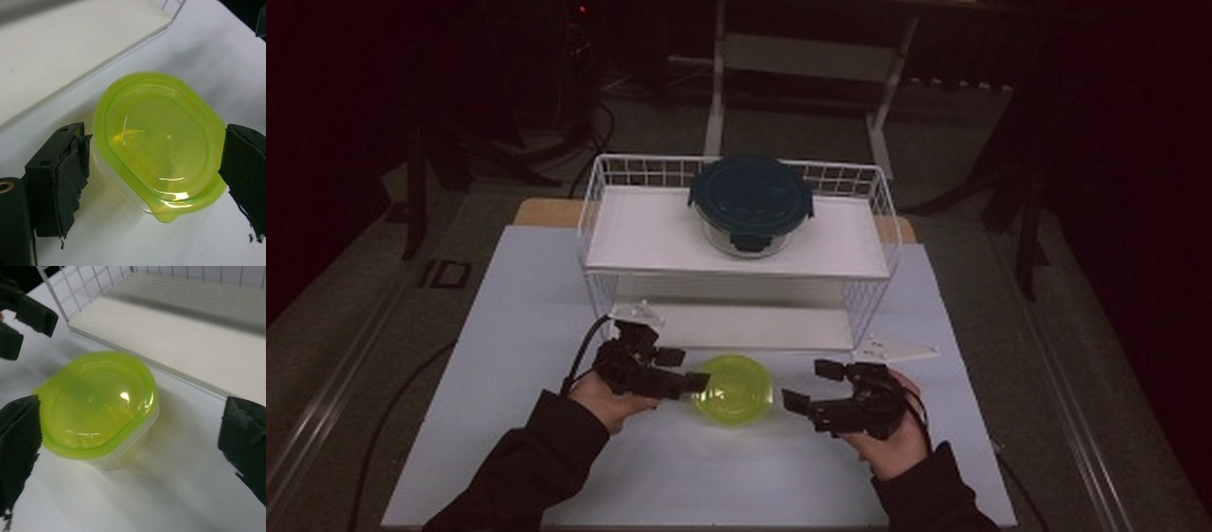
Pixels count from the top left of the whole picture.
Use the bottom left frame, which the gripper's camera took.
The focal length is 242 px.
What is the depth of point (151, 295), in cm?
34.8
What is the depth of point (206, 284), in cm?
32.3
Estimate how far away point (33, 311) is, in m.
0.220
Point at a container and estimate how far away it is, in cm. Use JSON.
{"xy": [98, 403], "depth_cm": 19.6}
